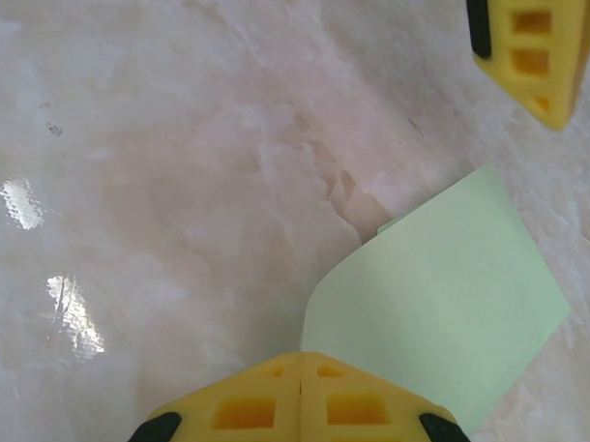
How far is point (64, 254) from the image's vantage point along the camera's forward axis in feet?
0.39

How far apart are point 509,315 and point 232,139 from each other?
0.17 metres

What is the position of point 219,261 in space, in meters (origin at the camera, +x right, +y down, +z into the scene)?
(-0.028, 0.015, 0.141)

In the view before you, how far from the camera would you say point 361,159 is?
0.19 m

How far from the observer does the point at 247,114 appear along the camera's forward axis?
0.563 ft

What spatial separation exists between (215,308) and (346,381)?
0.07m

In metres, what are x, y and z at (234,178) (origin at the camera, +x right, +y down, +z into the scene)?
(-0.025, -0.017, 0.157)

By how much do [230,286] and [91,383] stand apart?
0.170ft

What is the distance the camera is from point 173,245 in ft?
0.45

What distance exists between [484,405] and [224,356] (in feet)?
0.40

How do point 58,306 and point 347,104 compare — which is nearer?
point 58,306

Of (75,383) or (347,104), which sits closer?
(75,383)

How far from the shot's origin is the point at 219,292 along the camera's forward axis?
0.448 feet

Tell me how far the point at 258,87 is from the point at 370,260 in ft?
0.31

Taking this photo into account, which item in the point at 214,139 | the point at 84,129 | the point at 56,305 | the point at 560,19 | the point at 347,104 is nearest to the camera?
the point at 560,19

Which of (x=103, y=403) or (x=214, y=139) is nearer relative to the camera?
(x=103, y=403)

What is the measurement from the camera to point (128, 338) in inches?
4.67

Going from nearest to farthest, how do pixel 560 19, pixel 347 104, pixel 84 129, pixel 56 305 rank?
1. pixel 560 19
2. pixel 56 305
3. pixel 84 129
4. pixel 347 104

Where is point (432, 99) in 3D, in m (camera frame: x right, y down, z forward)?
(0.088, -0.077, 0.241)

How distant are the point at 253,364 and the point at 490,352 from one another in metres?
0.12

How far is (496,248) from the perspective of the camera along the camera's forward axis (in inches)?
8.24

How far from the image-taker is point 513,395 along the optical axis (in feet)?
0.59

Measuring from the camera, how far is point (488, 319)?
187 mm
